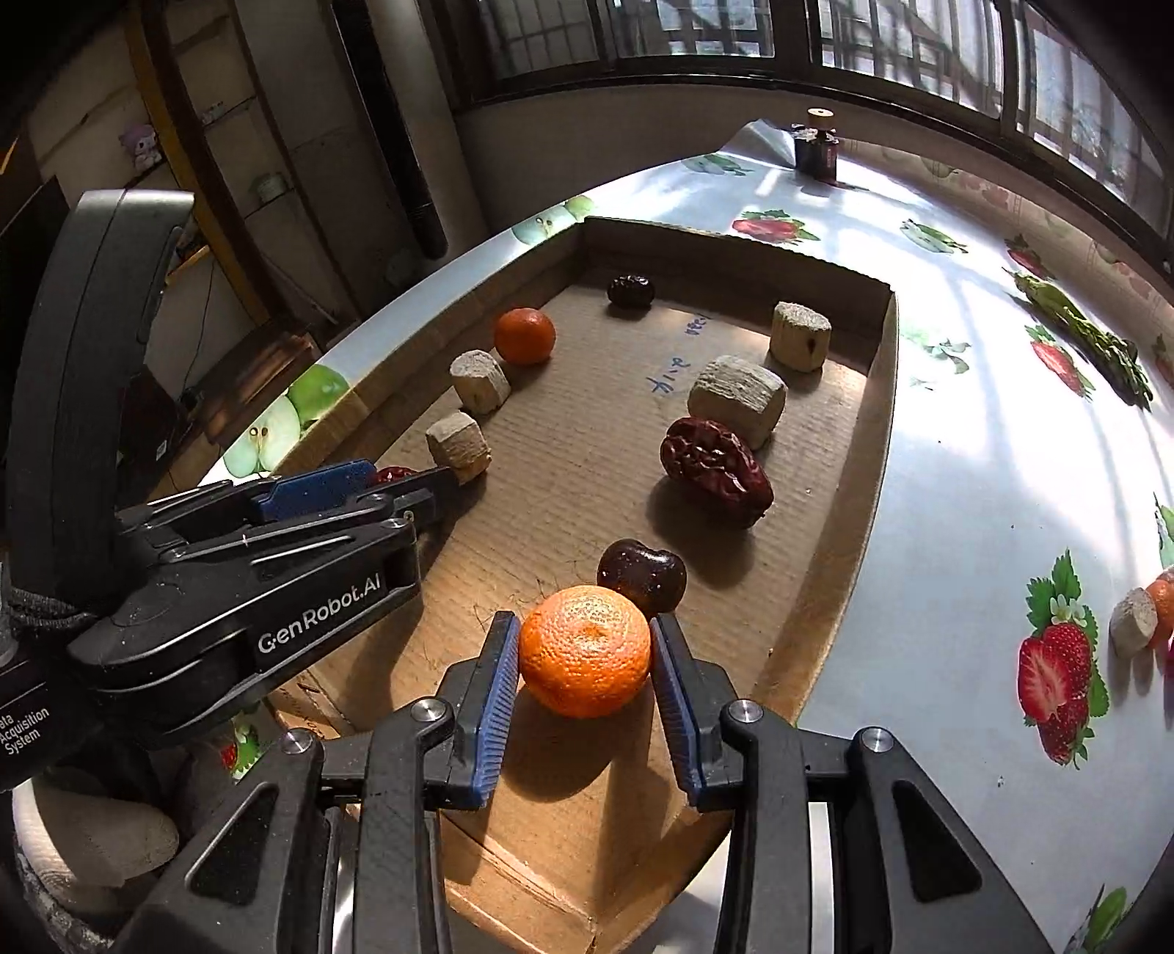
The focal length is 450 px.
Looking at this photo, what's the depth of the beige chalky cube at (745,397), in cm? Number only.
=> 15.0
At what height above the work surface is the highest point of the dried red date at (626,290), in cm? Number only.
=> 1.8
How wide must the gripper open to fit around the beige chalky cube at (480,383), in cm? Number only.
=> 2.3
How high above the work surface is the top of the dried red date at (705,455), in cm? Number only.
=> 2.8
